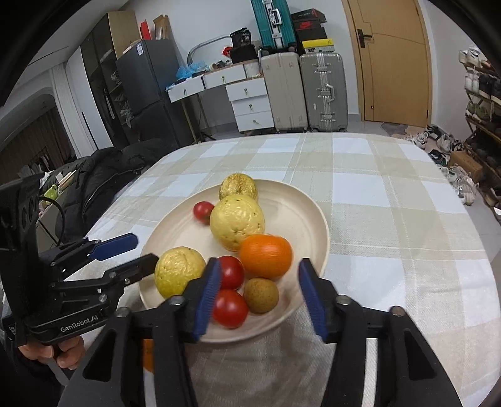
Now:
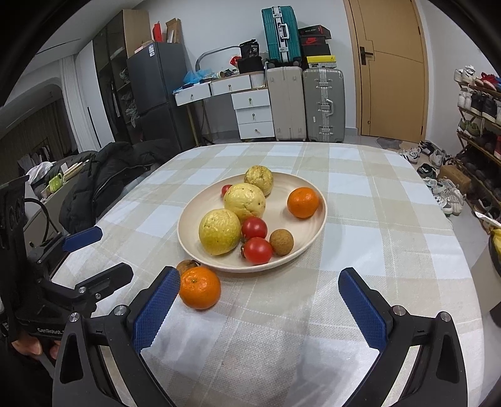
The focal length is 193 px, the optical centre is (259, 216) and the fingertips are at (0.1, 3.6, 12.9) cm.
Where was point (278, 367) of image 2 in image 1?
out of view
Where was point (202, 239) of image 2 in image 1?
[159, 291]
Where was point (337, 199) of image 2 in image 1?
[344, 214]
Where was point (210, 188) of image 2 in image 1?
[183, 204]
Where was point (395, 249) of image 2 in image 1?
[420, 291]
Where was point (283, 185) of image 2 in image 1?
[272, 196]
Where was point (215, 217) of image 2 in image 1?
[168, 265]
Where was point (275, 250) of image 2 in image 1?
[251, 307]
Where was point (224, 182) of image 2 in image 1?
[198, 197]
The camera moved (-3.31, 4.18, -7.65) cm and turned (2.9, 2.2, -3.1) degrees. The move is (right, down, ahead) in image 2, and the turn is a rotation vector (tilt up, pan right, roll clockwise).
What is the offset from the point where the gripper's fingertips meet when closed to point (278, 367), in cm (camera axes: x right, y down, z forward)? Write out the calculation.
Same point in image 1: out of view, so can't triangulate
Depth by eye ≈ 12.9 cm
Right of the camera ≈ 1.6 cm
Down from the camera ≈ 13.1 cm
Offset = (right, down, depth) - fingertips = (1.6, 13.1, 12.9) - (0.1, 3.6, 12.9) = (1.5, 9.5, 0.0) cm
If I closed now, would that point be between the fingertips? no
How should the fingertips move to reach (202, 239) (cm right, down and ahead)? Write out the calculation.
Same point in image 1: (159, 291)
Lens distortion: too large to triangulate
Depth by eye ≈ 21.6 cm
Right of the camera ≈ -6.6 cm
Down from the camera ≈ 2.6 cm
Offset = (right, down, depth) - fingertips = (-6.6, 2.6, 21.6) - (0.1, 3.6, 12.9) = (-6.7, -1.0, 8.7) cm
If I closed now, would that point be between the fingertips? no
